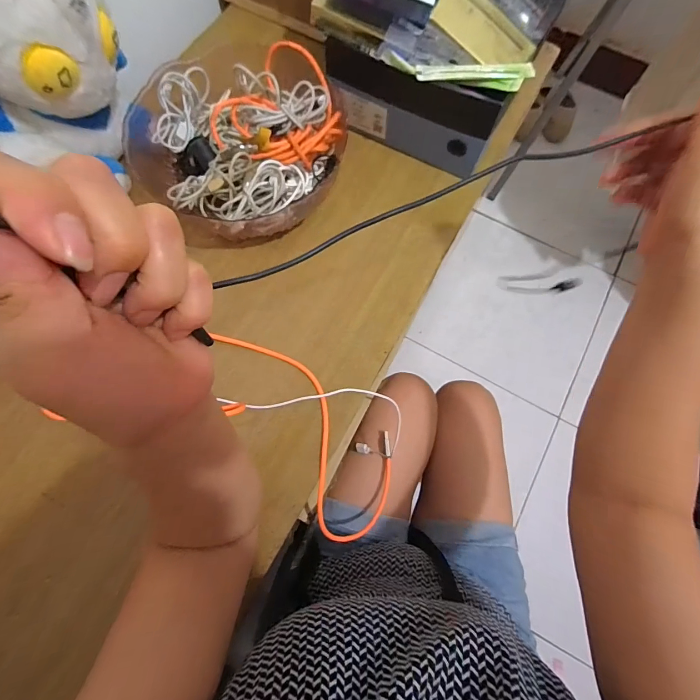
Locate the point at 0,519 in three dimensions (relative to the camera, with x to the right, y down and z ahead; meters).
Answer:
(-0.357, 0.173, 0.372)

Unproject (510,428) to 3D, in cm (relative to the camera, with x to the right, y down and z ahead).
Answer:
(43.2, 21.1, 97.9)

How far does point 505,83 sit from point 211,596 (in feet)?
1.85

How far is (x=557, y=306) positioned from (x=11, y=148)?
3.753 feet

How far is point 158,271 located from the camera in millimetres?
139

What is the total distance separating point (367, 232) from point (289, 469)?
31.7cm

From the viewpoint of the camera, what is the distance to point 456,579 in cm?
45.8

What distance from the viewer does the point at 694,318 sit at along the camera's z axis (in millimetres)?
262

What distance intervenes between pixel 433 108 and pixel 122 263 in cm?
53.8

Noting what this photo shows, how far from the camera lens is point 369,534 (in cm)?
50.3

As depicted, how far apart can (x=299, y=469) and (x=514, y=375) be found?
2.531 feet

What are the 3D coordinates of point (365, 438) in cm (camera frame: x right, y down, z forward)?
(2.3, 13.1, 53.7)

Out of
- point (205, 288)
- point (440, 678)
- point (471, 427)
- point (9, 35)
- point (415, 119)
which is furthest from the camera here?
point (471, 427)

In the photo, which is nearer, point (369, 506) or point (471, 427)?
point (369, 506)

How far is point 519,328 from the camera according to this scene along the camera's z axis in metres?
1.08

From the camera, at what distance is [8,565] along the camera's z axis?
1.186 ft

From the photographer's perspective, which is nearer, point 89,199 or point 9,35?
point 89,199

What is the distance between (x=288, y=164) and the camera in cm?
42.5

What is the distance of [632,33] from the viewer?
1.09 m

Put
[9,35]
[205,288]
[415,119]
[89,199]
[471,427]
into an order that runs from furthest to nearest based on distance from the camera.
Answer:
[471,427] > [415,119] > [9,35] > [205,288] > [89,199]

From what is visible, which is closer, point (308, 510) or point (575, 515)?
point (575, 515)

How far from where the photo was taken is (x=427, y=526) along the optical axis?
0.56 metres

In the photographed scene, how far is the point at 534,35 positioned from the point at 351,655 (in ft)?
2.12
